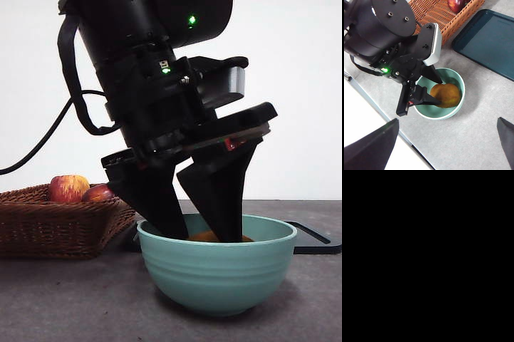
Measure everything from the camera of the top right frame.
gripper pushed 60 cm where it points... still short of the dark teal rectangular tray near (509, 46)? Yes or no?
No.
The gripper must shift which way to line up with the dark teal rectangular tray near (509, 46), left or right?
Right.
